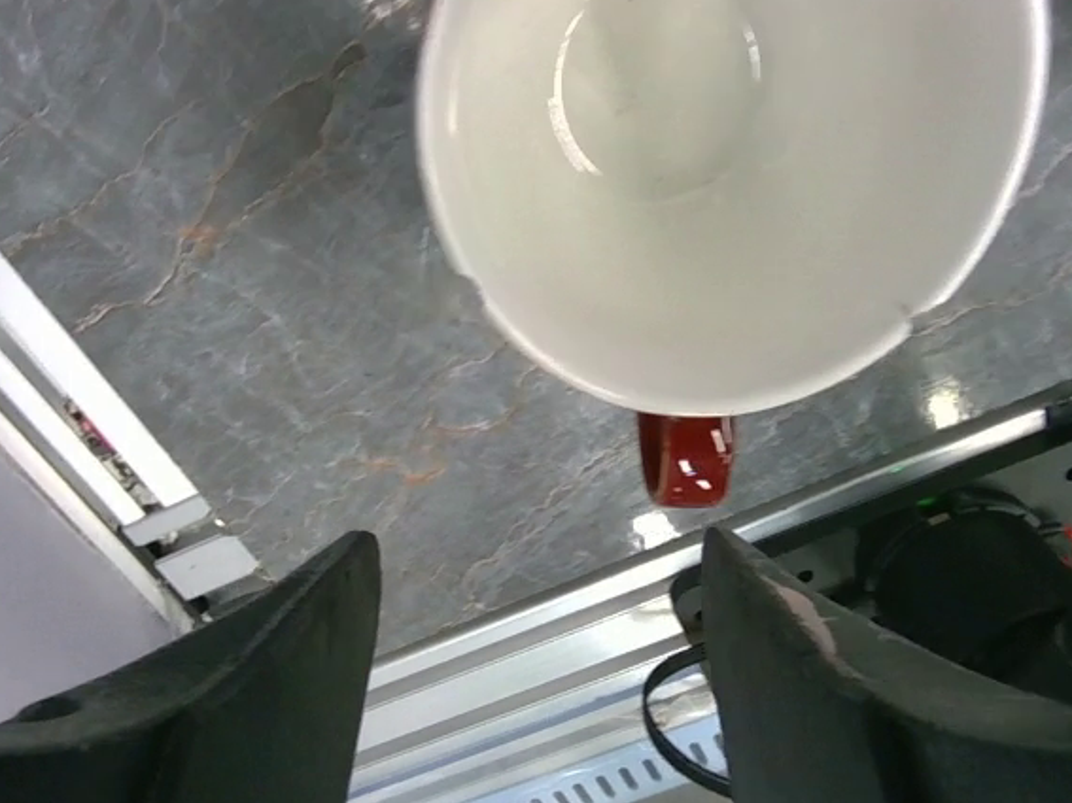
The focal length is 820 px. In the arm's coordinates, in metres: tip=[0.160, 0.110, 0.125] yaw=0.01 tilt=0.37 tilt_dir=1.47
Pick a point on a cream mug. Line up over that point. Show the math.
Cream mug: pixel (721, 157)
Spot straight below the gripper: (524, 315)
Error right in the image ≈ 0.054 m
Error up in the image ≈ 0.048 m
Image right, in the arm's axes = (cos(yaw), sin(yaw)) = (cos(0.01), sin(0.01)) = (1.000, 0.010)
Image up, in the arm's axes = (-sin(yaw), cos(yaw)) = (-0.010, 1.000)
Move = error right × image right + error up × image up = 0.054 × (1.000, 0.010) + 0.048 × (-0.010, 1.000) = (0.054, 0.049) m
New position = tip + move = (0.160, 0.110) + (0.054, 0.049) = (0.214, 0.159) m
Length of the move = √(0.054² + 0.049²) = 0.073 m
Lined up to begin with (within 0.02 m)? 0.073 ≥ 0.02, so no
